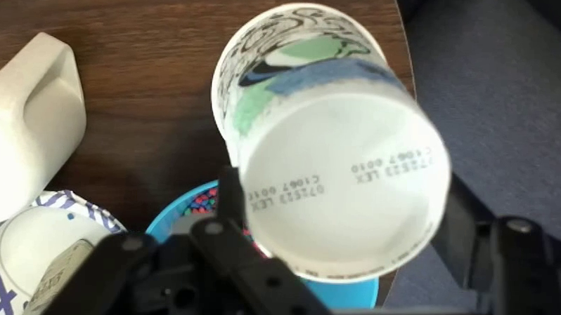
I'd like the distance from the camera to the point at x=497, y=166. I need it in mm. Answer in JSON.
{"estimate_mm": 1182}

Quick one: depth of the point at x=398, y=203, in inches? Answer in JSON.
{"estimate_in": 6.3}

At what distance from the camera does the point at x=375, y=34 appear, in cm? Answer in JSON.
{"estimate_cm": 37.7}

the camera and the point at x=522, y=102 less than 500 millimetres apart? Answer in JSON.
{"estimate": false}

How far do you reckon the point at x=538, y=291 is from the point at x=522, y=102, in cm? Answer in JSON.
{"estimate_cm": 114.9}

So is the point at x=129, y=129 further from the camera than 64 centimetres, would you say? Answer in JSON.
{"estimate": false}

